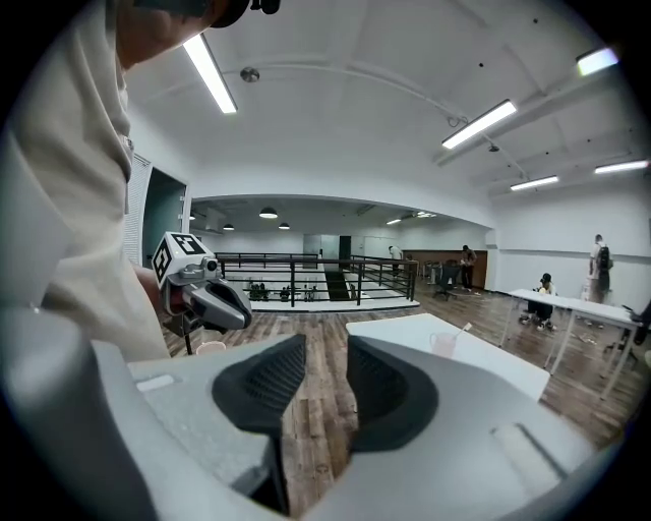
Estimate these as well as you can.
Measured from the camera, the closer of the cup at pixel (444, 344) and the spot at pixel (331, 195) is the cup at pixel (444, 344).
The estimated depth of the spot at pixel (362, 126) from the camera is 2.48m.
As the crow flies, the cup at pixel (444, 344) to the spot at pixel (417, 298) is 3.80m.
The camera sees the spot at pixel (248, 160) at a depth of 2.33m.
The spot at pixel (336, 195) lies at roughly 2.62m from the camera.
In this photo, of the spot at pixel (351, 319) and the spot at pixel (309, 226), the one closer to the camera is the spot at pixel (351, 319).
